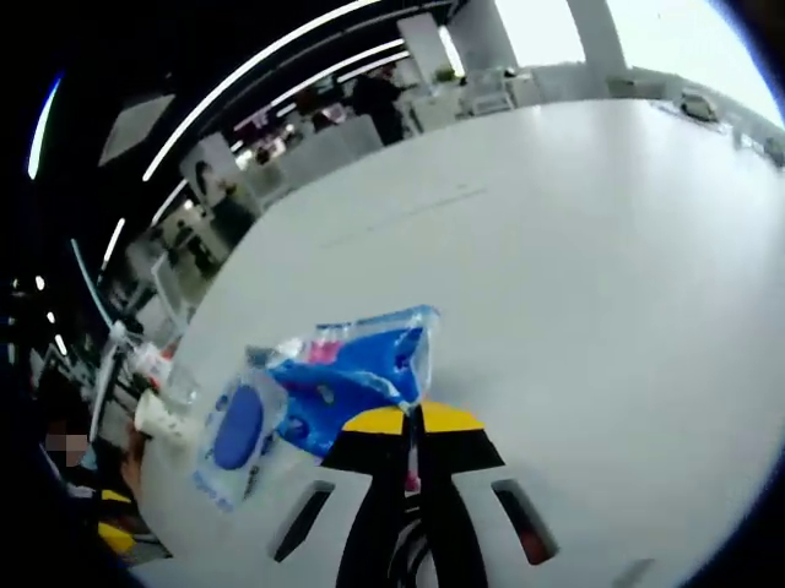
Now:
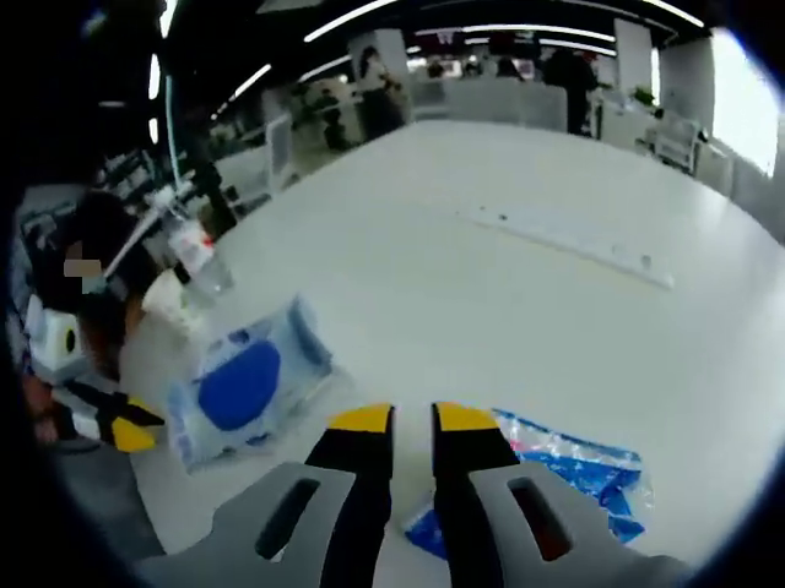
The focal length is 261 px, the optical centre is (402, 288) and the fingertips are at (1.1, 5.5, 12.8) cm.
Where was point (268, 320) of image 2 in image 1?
[236, 376]
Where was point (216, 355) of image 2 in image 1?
[213, 425]
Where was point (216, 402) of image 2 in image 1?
[228, 453]
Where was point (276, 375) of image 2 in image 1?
[259, 398]
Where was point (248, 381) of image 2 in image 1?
[242, 420]
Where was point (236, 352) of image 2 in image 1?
[224, 413]
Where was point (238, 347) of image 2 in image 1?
[224, 410]
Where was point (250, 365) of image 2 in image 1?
[239, 408]
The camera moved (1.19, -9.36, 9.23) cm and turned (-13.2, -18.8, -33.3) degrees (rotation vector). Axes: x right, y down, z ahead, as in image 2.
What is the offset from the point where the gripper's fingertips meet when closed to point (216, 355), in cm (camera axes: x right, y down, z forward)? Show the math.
In image 1: (213, 425)
Lens distortion: too large to triangulate
Depth ≈ 21.9 cm
Right of the camera ≈ -19.9 cm
Down from the camera ≈ 7.3 cm
Offset = (right, down, depth) − fingertips = (-19.9, 7.3, 21.9) − (1.1, 5.5, 12.8) = (-21.0, 1.8, 9.1) cm
Is that point where the fingertips would close? no
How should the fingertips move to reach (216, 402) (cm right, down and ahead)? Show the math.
In image 1: (228, 453)
Lens distortion: too large to triangulate
Depth ≈ 17.9 cm
Right of the camera ≈ -17.4 cm
Down from the camera ≈ 10.7 cm
Offset = (right, down, depth) − fingertips = (-17.4, 10.7, 17.9) − (1.1, 5.5, 12.8) = (-18.5, 5.2, 5.1) cm
Is that point where the fingertips would close? no
